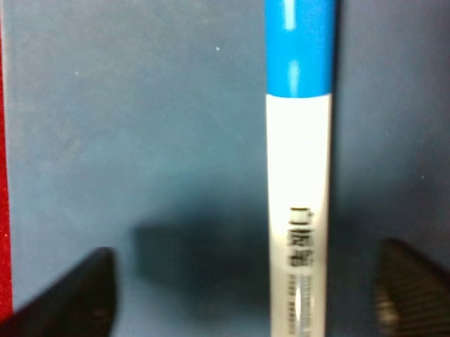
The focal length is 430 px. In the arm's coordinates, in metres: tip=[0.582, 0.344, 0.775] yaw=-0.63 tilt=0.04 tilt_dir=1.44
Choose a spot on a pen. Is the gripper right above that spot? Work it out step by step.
Pen: at (299, 175)
Going straight down, the gripper lands at: (240, 253)
Gap right in the image ≈ 0.015 m
Gap up in the image ≈ 0.031 m
Image right, in the arm's axes = (cos(yaw), sin(yaw)) = (cos(-0.63), sin(-0.63)) = (0.808, -0.589)
Image up, in the arm's axes = (-sin(yaw), cos(yaw)) = (0.589, 0.808)
Move = gap right × image right + gap up × image up = 0.015 × (0.808, -0.589) + 0.031 × (0.589, 0.808) = (0.030, 0.016) m
Target = tip + move = (0.582, 0.344) + (0.030, 0.016) = (0.612, 0.360) m
Length of the move = √(0.030² + 0.016²) = 0.034 m
Lined up (within 0.02 m)? 0.034 ≥ 0.02, so no
